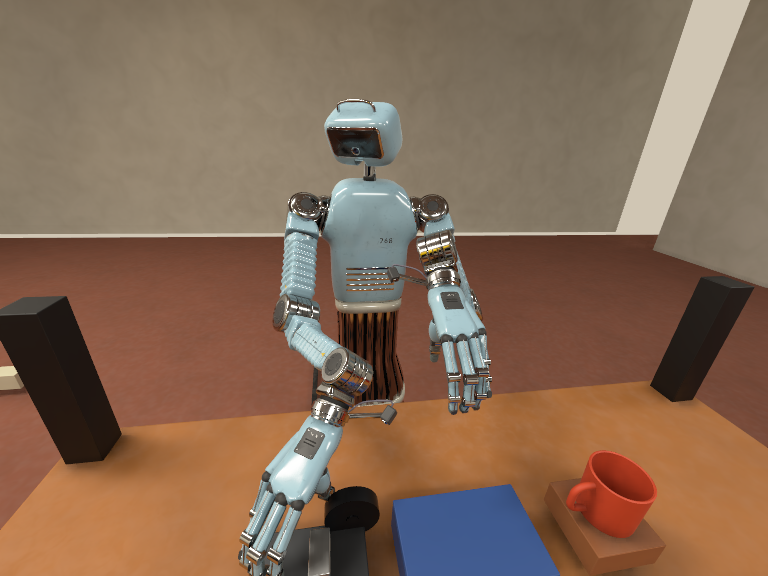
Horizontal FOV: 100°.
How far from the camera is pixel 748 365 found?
2531 millimetres

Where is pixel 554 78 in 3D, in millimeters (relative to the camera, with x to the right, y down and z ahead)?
(2795, -3435, 5292)

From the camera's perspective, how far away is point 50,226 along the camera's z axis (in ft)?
16.456

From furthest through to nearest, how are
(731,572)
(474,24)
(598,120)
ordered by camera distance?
(598,120) > (474,24) > (731,572)

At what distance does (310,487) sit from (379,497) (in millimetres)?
241

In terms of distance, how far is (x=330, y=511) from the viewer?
0.507m

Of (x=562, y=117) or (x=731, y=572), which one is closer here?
(x=731, y=572)

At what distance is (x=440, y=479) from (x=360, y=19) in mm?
5757

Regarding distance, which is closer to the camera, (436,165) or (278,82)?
(278,82)

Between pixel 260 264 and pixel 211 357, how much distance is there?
78.85 inches

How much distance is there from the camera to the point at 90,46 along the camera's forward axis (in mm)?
4244

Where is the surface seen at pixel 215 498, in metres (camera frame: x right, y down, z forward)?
(-0.321, 0.400, 0.614)

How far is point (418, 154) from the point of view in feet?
17.849

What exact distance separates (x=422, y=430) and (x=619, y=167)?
7.367m

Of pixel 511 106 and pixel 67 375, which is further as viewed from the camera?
pixel 511 106

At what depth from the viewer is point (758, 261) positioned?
4150mm

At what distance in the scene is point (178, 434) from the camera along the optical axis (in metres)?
0.743

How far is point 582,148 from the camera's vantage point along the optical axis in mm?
5844

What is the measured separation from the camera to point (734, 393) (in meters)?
2.223

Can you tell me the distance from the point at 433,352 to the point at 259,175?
539.2 centimetres

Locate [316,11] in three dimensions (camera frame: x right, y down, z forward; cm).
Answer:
(-93.3, -382.3, 446.4)

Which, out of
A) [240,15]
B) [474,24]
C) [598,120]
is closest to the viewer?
[240,15]

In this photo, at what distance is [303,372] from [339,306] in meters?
1.410
